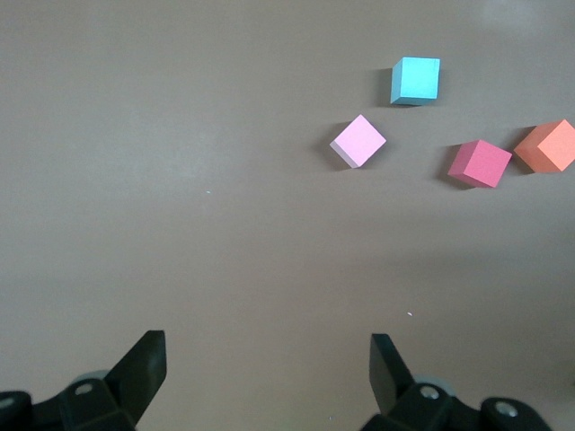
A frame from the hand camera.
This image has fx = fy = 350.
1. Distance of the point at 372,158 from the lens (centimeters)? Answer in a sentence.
In this image, the depth of the point at 372,158 is roughly 62.3 centimeters.
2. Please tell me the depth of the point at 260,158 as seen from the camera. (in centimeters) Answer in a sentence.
The depth of the point at 260,158 is 62.3 centimeters.
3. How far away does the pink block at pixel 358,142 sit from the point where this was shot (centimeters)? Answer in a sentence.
The pink block at pixel 358,142 is at a depth of 55.4 centimeters.
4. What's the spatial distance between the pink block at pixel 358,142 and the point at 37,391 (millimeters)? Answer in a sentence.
The vector from the pink block at pixel 358,142 to the point at 37,391 has a length of 765 millimeters.
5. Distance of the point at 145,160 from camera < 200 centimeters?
yes
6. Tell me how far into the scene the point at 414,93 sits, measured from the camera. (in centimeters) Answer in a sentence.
The camera is separated from the point at 414,93 by 55.3 centimeters.
